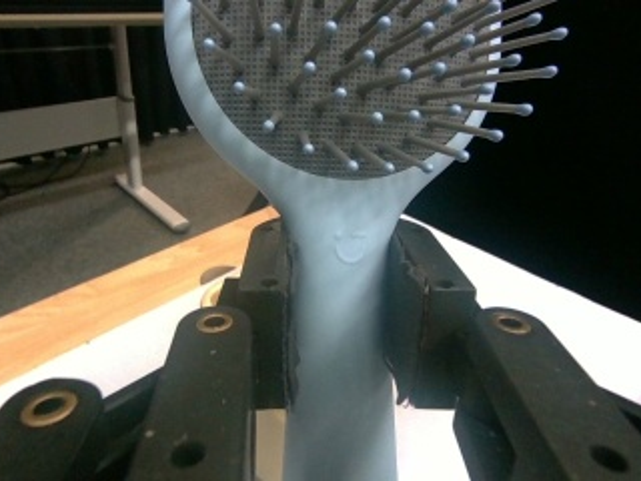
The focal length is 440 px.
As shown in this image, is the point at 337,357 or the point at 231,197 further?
the point at 231,197

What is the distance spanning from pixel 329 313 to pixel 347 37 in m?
0.054

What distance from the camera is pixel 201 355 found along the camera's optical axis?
6.3 centimetres

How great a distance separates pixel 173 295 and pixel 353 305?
1.215ft

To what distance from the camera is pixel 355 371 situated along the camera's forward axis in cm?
9.4

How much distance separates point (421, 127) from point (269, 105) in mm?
29

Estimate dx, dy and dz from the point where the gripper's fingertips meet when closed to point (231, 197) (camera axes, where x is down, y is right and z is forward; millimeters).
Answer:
(-191, -384, 1722)

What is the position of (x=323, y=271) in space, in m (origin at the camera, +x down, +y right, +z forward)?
(0.006, 0.000, 0.090)

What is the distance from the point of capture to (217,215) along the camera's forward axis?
170.3 centimetres

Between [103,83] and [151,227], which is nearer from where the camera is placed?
[151,227]

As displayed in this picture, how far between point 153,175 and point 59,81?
513 mm

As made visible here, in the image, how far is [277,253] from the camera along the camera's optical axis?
88 mm

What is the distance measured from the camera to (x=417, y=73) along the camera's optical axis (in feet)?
0.268

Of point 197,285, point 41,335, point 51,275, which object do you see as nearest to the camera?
point 41,335

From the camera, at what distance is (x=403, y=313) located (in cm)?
8.5

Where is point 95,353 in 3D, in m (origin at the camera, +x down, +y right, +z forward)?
(0.089, -0.177, 0.331)

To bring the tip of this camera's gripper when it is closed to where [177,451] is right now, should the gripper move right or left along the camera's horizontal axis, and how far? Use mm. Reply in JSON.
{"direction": "left", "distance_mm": 19}

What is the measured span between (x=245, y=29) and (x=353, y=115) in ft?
0.083

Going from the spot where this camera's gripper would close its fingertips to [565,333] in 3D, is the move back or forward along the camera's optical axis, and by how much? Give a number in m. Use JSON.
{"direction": "forward", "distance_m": 0.310}

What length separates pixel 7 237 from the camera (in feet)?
4.742

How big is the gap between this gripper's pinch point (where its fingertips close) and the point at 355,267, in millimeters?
23

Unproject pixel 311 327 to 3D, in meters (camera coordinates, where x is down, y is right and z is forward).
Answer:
(0.018, -0.002, 0.092)

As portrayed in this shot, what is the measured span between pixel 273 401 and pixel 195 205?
1.751 metres

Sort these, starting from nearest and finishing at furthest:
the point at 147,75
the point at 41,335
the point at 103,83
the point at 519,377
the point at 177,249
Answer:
1. the point at 519,377
2. the point at 41,335
3. the point at 177,249
4. the point at 103,83
5. the point at 147,75

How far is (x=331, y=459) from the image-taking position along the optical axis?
0.313 ft

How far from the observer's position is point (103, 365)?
32.3 centimetres

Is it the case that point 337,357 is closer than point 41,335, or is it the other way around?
point 337,357
